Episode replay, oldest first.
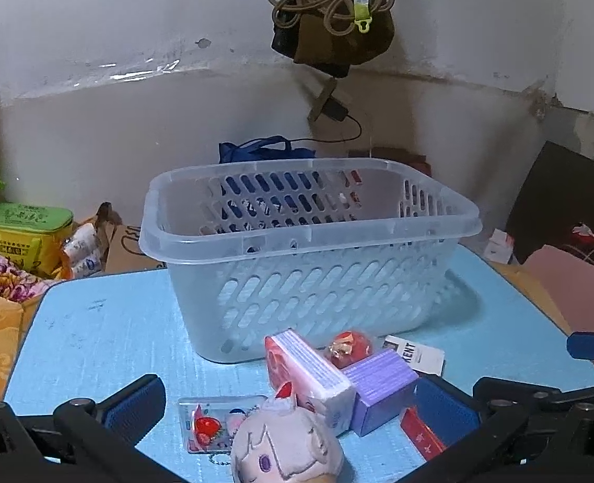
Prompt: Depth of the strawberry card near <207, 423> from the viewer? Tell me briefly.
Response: The camera is 22.9 cm from the strawberry card near <207, 423>.

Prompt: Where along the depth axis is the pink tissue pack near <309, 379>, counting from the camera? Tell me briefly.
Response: 23.9 cm or so.

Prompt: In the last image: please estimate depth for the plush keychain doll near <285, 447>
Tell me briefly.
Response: The camera is 18.1 cm from the plush keychain doll near <285, 447>.

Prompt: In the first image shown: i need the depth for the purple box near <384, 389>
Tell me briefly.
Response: The purple box near <384, 389> sits about 25.0 cm away.

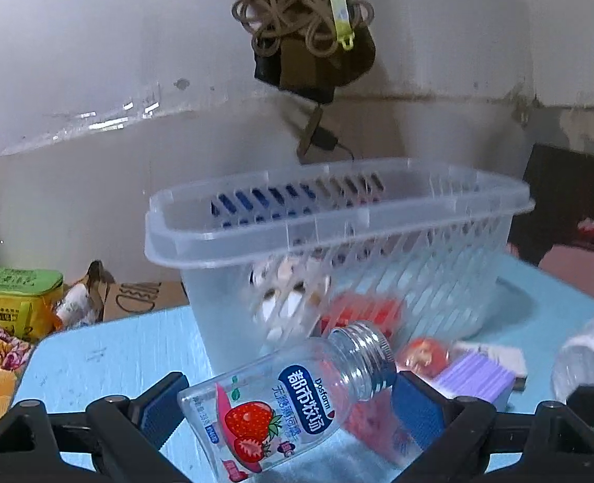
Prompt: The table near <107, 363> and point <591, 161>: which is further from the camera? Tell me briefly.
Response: That would be point <591, 161>.

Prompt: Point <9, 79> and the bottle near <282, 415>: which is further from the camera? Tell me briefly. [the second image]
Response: That would be point <9, 79>.

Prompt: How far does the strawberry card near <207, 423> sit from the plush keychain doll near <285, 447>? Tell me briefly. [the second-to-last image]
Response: Somewhere around 7.3 cm.

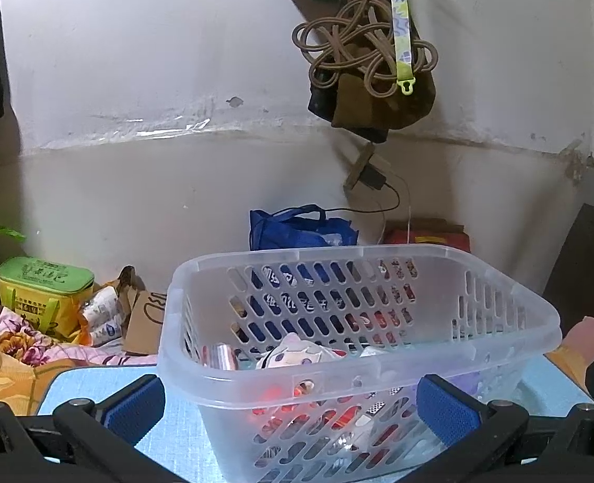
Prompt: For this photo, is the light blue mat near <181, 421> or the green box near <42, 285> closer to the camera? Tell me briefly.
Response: The light blue mat is the nearer one.

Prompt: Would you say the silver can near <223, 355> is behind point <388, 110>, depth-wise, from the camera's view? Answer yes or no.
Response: no

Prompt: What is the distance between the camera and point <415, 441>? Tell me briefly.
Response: Point <415, 441> sits about 24.5 cm away.

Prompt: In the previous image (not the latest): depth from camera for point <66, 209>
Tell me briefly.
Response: 90.3 cm from the camera.

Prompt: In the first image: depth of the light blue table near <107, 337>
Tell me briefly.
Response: About 34.0 cm from the camera.

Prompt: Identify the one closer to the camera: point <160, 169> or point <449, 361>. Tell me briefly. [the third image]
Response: Point <449, 361>, I think.

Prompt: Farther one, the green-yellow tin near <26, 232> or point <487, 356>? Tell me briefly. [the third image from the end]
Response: The green-yellow tin near <26, 232> is more distant.

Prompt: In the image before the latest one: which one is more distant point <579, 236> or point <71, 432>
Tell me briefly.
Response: I think point <579, 236>.

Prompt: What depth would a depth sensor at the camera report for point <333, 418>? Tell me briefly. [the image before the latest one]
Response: 12.4 cm from the camera.

